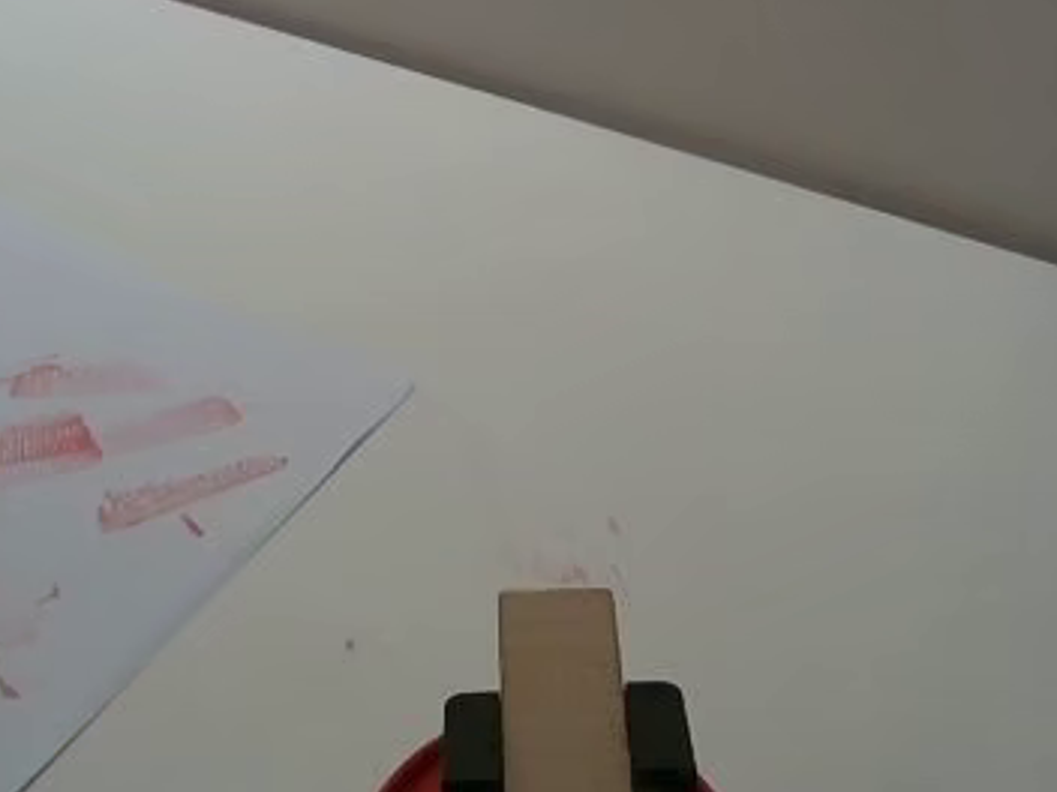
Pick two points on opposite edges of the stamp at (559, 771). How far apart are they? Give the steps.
Real size ≈ 1.6 cm
Edge pixels: (501, 774), (627, 769)
Size in the image = √((627 - 501)² + (774 - 769)²) = 126 px
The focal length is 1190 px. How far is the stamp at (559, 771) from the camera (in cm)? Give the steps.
Distance from the camera = focal length × real size / size in the image = 1190 × 1.6 / 126 = 15.1 cm
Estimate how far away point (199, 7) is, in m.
0.457
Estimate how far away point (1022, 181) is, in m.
0.370
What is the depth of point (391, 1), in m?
0.425
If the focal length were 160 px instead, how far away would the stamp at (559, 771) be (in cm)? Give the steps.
Distance from the camera = focal length × real size / size in the image = 160 × 1.6 / 126 = 2.0 cm
